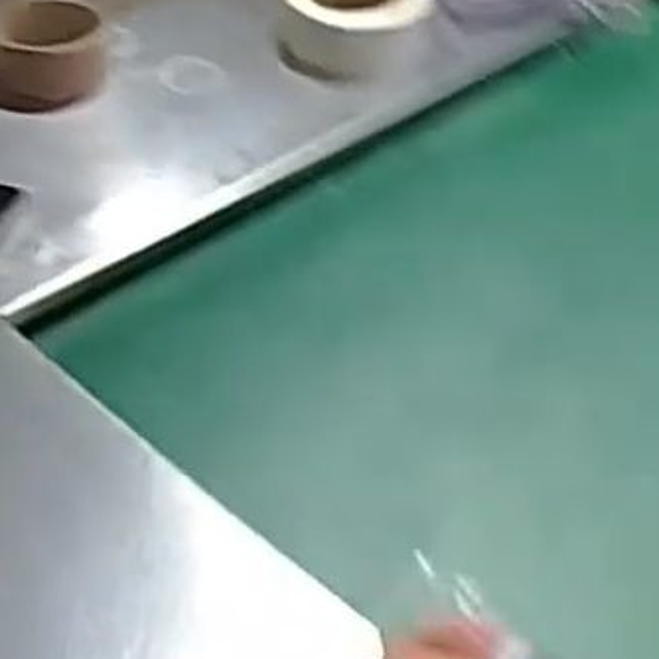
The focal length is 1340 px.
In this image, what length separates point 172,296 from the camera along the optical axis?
2.733ft

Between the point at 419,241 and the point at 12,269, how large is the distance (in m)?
0.272

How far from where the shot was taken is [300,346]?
81.3 centimetres

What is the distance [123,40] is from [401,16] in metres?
0.216

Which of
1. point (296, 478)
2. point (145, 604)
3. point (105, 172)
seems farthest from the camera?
point (105, 172)

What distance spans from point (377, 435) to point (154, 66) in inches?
15.23

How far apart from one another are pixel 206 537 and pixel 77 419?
0.113 metres

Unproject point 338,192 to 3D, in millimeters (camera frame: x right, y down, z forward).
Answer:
(6, -96, 931)

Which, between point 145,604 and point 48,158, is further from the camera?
point 48,158

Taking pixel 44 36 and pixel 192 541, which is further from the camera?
pixel 44 36

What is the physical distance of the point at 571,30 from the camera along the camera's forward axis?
110.2 cm

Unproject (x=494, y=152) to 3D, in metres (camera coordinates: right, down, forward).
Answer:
(0.124, -0.133, 1.008)

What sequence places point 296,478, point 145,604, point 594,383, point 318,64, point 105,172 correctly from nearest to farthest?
point 145,604 → point 296,478 → point 594,383 → point 105,172 → point 318,64

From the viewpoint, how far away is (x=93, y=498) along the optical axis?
678mm

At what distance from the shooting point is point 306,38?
1.006m

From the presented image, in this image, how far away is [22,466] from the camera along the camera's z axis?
0.699 metres

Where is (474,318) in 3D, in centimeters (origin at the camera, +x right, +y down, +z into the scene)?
(9.2, -0.7, 85.1)

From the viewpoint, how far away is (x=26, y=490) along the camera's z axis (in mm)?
685

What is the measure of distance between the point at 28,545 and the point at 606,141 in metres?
0.580

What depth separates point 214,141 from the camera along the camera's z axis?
3.067ft

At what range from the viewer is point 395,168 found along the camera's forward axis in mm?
965

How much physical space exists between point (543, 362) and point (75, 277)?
0.293 m
